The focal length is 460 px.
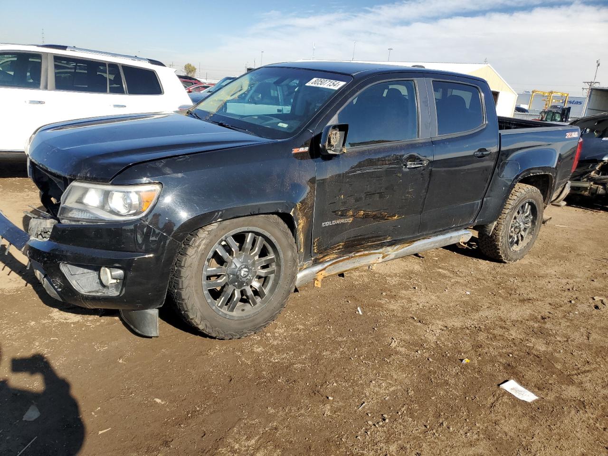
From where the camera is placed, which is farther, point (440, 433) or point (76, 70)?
point (76, 70)

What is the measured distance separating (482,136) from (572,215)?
197 inches

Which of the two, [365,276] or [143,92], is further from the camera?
[143,92]

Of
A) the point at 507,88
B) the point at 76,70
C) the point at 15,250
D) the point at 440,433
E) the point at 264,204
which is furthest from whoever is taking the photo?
the point at 507,88

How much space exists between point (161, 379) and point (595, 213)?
340 inches

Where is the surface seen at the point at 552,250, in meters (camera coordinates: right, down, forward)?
(3.22, 0.29, 6.03)

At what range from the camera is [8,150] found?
6410 mm

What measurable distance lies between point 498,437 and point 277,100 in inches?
110

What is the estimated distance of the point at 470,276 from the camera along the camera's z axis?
4.89m

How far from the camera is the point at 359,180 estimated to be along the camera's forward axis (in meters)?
3.45

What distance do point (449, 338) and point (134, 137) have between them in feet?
8.83

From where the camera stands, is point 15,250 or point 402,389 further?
point 15,250

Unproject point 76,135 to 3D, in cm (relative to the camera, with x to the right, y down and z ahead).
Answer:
(-152, -62, 310)

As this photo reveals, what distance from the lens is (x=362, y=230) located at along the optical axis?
364cm

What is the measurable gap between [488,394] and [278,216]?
1756 millimetres

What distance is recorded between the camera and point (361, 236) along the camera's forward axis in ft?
12.0

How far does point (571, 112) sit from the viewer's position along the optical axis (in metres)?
54.0

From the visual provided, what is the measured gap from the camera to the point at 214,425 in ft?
8.00

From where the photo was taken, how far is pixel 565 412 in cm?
279

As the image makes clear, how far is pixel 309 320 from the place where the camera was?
3.62m

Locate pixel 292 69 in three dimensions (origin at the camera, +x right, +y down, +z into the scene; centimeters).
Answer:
(-10, -139, 406)

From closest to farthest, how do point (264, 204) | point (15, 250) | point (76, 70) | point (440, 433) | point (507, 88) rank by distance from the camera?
point (440, 433)
point (264, 204)
point (15, 250)
point (76, 70)
point (507, 88)

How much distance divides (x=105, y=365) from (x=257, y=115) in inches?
82.1
